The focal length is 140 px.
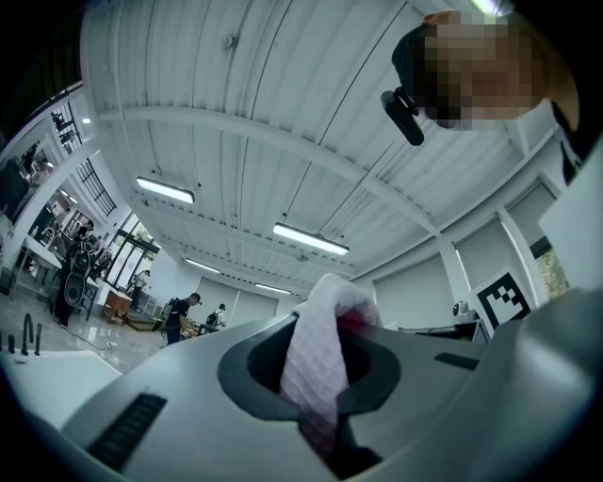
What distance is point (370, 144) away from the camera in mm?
1196

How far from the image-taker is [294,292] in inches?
171.25

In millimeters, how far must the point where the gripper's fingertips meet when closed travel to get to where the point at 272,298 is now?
4575

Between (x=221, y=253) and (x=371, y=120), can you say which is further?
(x=221, y=253)

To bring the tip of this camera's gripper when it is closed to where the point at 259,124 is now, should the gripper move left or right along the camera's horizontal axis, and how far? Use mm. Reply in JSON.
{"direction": "left", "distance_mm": 445}

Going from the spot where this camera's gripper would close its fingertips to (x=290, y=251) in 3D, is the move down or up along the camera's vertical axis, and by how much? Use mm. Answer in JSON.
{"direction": "down", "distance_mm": 137}

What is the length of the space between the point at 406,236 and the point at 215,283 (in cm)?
509.1

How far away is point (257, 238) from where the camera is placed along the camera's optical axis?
8.812 ft

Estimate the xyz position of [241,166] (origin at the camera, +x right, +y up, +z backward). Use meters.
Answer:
(-0.785, 0.948, -1.563)

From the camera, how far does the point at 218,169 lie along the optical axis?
1.610 m

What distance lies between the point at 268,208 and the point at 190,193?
1.134m

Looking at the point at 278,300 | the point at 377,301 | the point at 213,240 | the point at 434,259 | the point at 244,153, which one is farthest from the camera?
the point at 278,300

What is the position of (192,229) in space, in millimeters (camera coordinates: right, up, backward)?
(-2658, 312, -2864)

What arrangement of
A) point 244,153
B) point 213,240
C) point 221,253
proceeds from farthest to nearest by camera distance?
point 221,253 > point 213,240 > point 244,153

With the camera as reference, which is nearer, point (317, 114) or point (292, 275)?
point (317, 114)

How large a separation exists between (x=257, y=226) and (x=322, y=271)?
81.96 inches

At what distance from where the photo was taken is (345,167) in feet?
4.167

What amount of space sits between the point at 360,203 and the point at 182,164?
260.9 cm

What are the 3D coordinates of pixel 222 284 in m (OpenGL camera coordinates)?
(-2.586, -1.340, -4.036)

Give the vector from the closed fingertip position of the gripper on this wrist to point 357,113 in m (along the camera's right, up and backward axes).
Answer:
(0.465, 1.219, -0.872)

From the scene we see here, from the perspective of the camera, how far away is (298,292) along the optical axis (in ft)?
14.351

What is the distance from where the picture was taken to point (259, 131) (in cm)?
107.0

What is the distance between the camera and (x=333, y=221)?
2.178m

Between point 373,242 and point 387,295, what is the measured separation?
1174mm

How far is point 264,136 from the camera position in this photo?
1.102 m

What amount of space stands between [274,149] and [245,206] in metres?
1.070

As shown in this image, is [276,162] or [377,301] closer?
[276,162]
